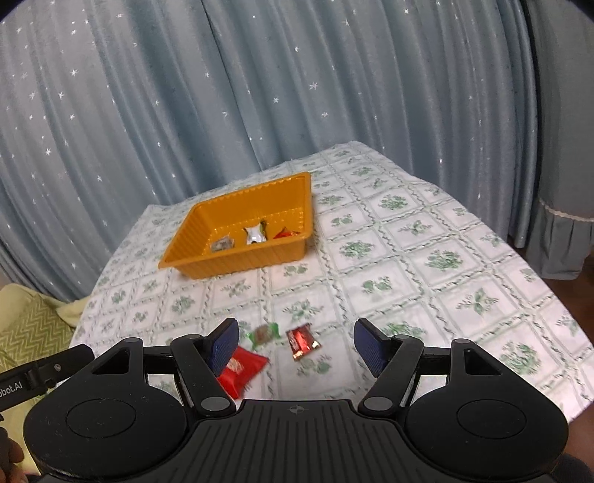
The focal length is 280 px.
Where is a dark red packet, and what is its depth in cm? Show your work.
Location: (302, 341)
Edges: (290, 346), (312, 335)
Size in the image = √((312 − 290)² + (346 − 335)²) = 25 px
Physical size ≈ 2.8 cm
Distance from the camera = focal length × physical size ÷ size in the image = 280 × 2.8 ÷ 25 = 31.4 cm
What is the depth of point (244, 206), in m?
0.573
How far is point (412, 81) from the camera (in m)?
0.762
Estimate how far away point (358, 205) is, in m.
0.509
